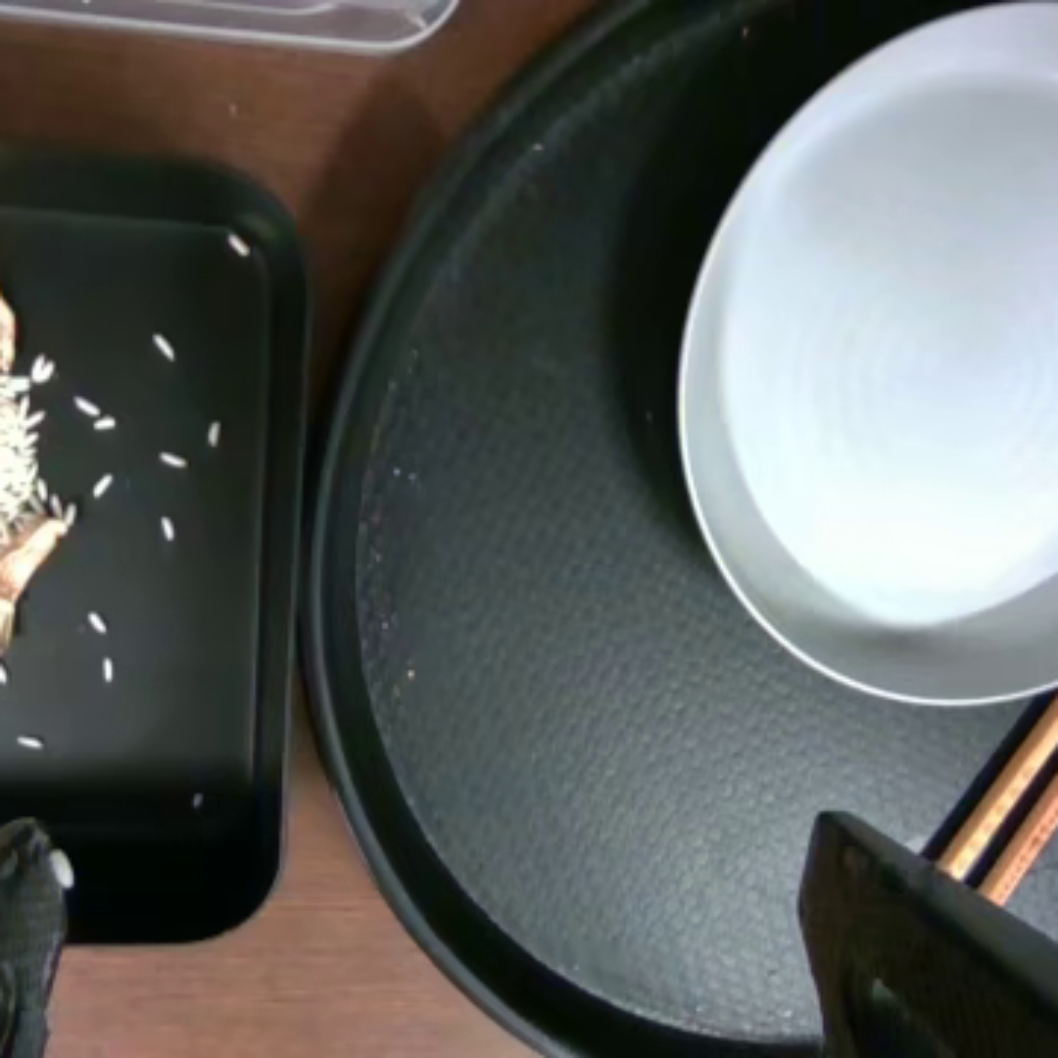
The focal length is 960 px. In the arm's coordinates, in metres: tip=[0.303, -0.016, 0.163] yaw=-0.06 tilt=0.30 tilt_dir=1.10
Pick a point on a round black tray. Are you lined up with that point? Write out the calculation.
Round black tray: at (592, 750)
Spot straight below the gripper: (359, 546)
Offset right in the picture ≈ 0.069 m
Offset up in the picture ≈ -0.065 m
Picture right, in the arm's axes = (cos(yaw), sin(yaw)) = (cos(-0.06), sin(-0.06)) = (0.998, -0.060)
Picture up, in the arm's axes = (-sin(yaw), cos(yaw)) = (0.060, 0.998)
Move = offset right · picture right + offset up · picture up = 0.069 · (0.998, -0.060) + (-0.065) · (0.060, 0.998) = (0.065, -0.069) m
Target = tip + move = (0.303, -0.016) + (0.065, -0.069) = (0.368, -0.085) m
Length of the move = √(0.065² + (-0.069)²) = 0.095 m
Lined up (within 0.02 m)? 0.095 ≥ 0.02, so no
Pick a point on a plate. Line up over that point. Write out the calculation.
Plate: at (997, 365)
Spot straight below the gripper: (359, 546)
Offset right in the picture ≈ 0.185 m
Offset up in the picture ≈ 0.050 m
Picture right, in the arm's axes = (cos(yaw), sin(yaw)) = (cos(-0.06), sin(-0.06)) = (0.998, -0.060)
Picture up, in the arm's axes = (-sin(yaw), cos(yaw)) = (0.060, 0.998)
Move = offset right · picture right + offset up · picture up = 0.185 · (0.998, -0.060) + 0.050 · (0.060, 0.998) = (0.188, 0.039) m
Target = tip + move = (0.303, -0.016) + (0.188, 0.039) = (0.491, 0.023) m
Length of the move = √(0.188² + 0.039²) = 0.192 m
Lined up to begin with (within 0.02 m)? 0.192 ≥ 0.02, so no
